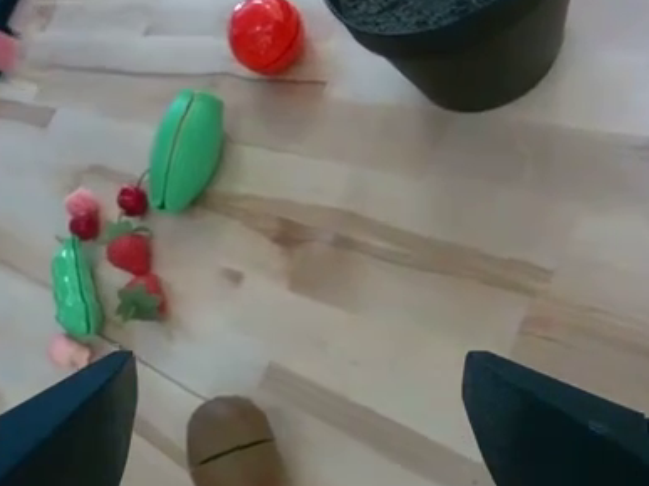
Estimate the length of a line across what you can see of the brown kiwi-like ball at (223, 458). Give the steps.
Physical span ≈ 4.8 cm
Edges: (189, 469), (275, 444)
Apparent span = √((275 - 189)² + (469 - 444)²) = 90 px
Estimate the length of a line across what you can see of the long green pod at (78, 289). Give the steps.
Physical span ≈ 3.2 cm
Edges: (53, 296), (93, 285)
Apparent span = √((93 - 53)² + (296 - 285)²) = 41 px
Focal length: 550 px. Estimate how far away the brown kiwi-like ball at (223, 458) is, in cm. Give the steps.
Depth = focal length × physical span / apparent span = 550 × 4.8 / 90 = 29.3 cm
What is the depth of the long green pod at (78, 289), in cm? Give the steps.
Depth = focal length × physical span / apparent span = 550 × 3.2 / 41 = 42.9 cm
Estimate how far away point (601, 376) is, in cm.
24.1
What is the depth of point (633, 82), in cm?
26.8
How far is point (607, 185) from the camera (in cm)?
26.2
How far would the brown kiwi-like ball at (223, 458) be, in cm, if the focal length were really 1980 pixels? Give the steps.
Depth = focal length × physical span / apparent span = 1980 × 4.8 / 90 = 105.6 cm
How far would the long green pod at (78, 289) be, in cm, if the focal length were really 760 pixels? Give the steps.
Depth = focal length × physical span / apparent span = 760 × 3.2 / 41 = 59.3 cm
